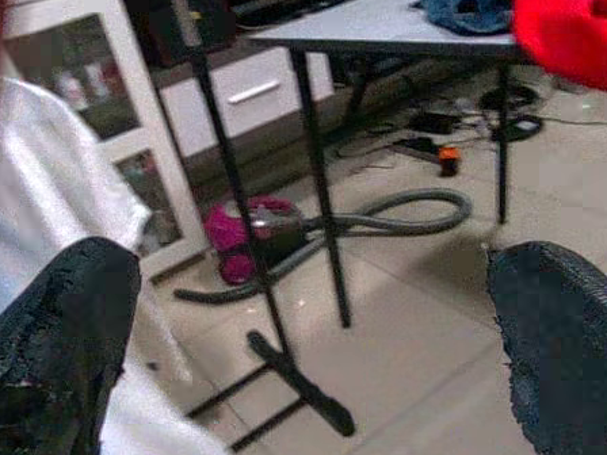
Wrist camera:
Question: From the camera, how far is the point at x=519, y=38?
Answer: 23.0 in

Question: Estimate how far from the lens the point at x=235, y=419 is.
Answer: 44.5 in

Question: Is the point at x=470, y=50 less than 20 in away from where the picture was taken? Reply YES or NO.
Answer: NO

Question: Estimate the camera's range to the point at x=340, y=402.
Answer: 42.4 in

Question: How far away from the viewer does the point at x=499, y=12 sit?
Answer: 25.9 in

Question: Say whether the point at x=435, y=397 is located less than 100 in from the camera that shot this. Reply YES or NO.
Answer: YES

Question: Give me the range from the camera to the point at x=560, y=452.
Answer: 3.3 in

